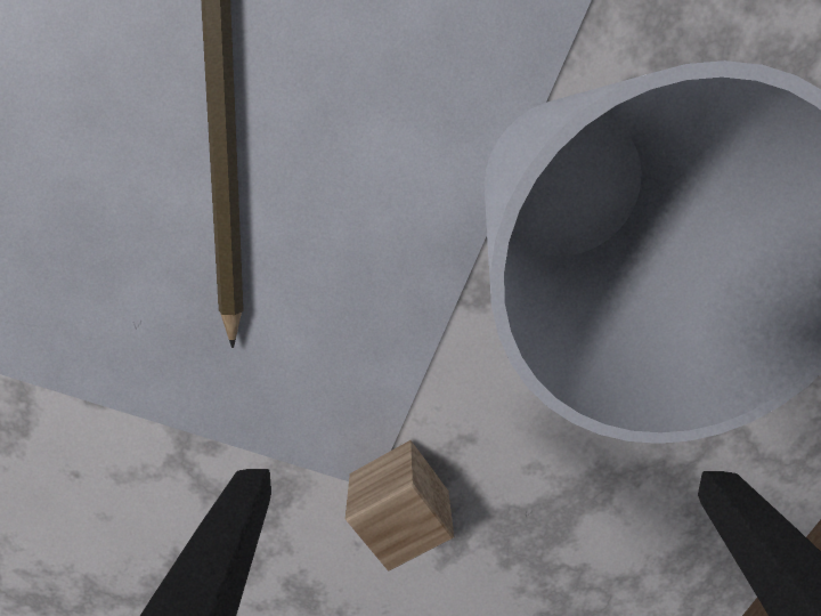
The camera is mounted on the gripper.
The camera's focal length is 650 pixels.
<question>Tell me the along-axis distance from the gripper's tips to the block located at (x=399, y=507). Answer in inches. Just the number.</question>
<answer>3.8</answer>
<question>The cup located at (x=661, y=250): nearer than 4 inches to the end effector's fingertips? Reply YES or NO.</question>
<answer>NO</answer>
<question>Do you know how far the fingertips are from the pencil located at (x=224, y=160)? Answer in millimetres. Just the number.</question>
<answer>151</answer>
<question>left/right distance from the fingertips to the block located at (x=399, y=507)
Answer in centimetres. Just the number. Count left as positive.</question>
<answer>2.0</answer>
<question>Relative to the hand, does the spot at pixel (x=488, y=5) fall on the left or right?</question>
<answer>right</answer>
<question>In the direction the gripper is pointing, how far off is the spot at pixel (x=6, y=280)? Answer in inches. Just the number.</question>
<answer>4.9</answer>
